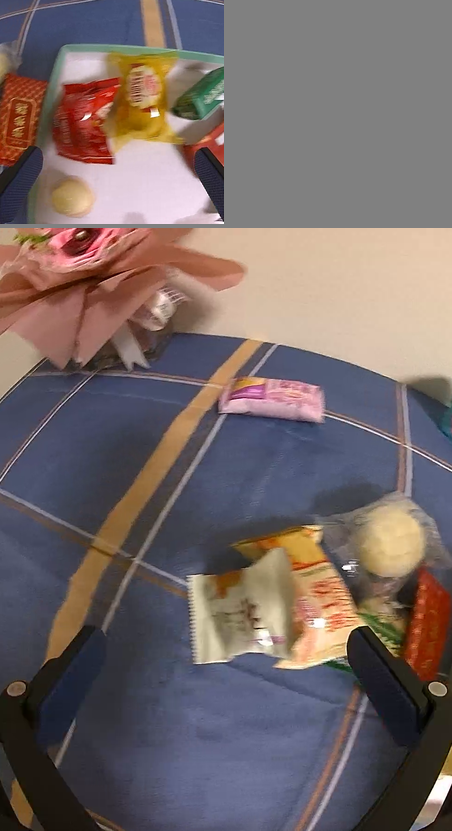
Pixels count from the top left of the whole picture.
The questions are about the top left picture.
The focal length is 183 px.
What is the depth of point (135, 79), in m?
0.168
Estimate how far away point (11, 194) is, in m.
0.064
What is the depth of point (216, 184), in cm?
7.4
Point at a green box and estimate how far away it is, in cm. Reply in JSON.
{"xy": [205, 96], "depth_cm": 15.8}
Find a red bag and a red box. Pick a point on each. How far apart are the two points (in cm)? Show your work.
Red bag: at (84, 122), depth ≈ 15.6 cm
Red box: at (217, 140), depth ≈ 16.0 cm
Difference in the image plane ≈ 13.2 cm
Depth difference = 16.0 − 15.6 = 0.4 cm
Total distance = √(difference in the image plane² + depth difference²) = √(13.2² + 0.4²) = 13.2 cm
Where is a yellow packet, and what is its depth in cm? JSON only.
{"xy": [143, 93], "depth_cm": 16.1}
